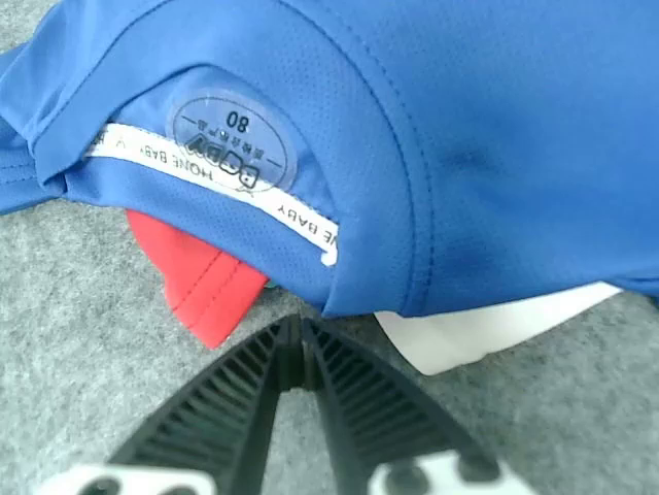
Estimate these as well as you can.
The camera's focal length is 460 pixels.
> How far does the camera sit from pixel <499, 228>?
0.113 m
> Between pixel <577, 410> and pixel <408, 79>, what's the distance?
0.114 m
> Which is nearest the camera out of pixel <36, 232> and pixel <408, 79>?
pixel <408, 79>
> Pixel <434, 192> vs pixel <577, 410>, which is nearer the lens?
pixel <434, 192>
